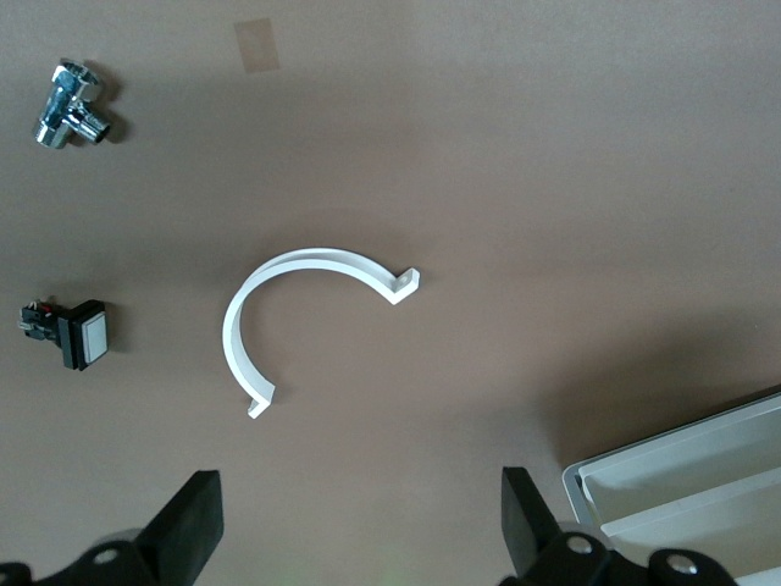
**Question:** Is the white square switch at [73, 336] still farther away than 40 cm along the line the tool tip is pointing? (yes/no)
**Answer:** No

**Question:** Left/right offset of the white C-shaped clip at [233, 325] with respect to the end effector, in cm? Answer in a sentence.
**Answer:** For the fingers to line up with the white C-shaped clip at [233, 325], the hand should shift 12.1 cm left.

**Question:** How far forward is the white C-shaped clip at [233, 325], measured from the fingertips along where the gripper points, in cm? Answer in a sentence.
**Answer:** The fingertips would draw even with the white C-shaped clip at [233, 325] after a forward move of 22.4 cm.

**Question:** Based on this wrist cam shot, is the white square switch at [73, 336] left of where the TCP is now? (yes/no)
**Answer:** Yes

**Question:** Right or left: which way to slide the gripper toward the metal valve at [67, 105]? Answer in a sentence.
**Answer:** To bring the tool in line with the metal valve at [67, 105], nudge it left.

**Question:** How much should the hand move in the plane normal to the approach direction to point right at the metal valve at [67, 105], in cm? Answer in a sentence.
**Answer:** In the gripper frame, pointing the fingers straight at the metal valve at [67, 105] calls for a shift of 20.1 cm left and 17.4 cm up.

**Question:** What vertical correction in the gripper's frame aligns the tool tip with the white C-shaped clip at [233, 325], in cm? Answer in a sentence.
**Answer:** The gripper's vertical error to the white C-shaped clip at [233, 325], expressed in its own frame, is 2.1 cm up.

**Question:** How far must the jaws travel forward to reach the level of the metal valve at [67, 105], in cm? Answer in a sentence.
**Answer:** The forward distance from the fingertips along the gripper's axis to the metal valve at [67, 105] is 15.4 cm.

